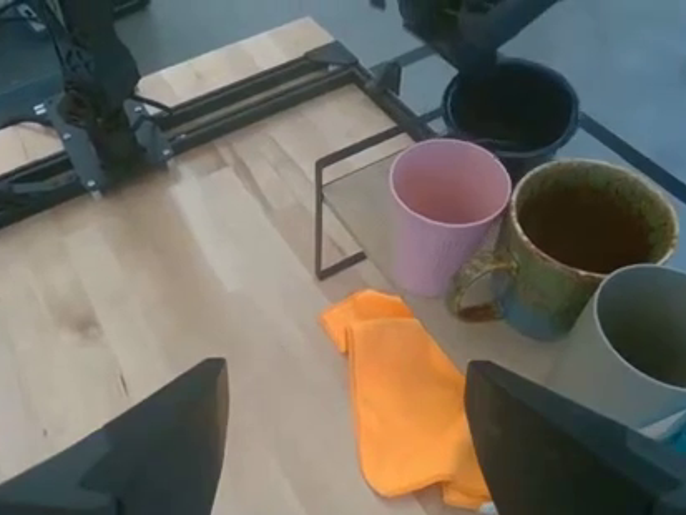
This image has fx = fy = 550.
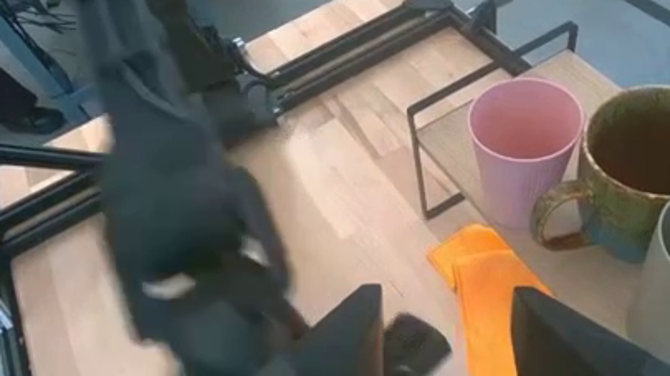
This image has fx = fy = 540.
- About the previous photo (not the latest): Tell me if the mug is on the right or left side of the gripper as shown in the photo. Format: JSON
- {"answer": "right"}
